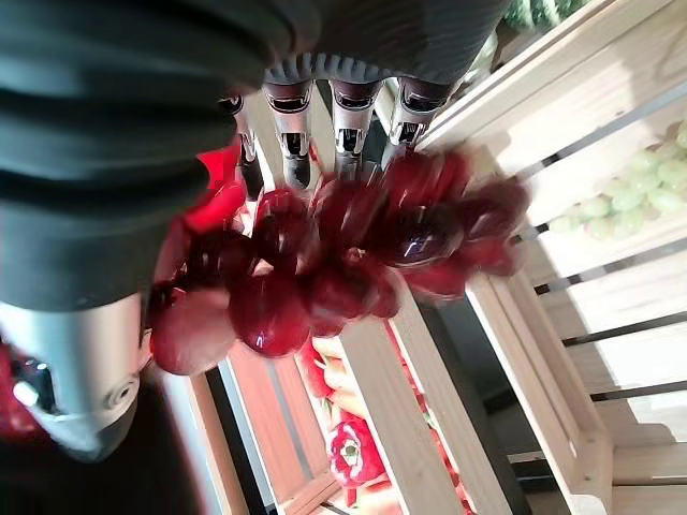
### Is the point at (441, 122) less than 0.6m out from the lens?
Yep

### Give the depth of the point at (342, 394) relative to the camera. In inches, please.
Depth: 20.6in.

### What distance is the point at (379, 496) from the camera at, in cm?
Roughly 42.6cm.

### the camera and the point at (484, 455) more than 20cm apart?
Yep

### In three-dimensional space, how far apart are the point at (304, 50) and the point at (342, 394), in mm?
510mm

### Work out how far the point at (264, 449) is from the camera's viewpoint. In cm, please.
Depth: 62.2cm.

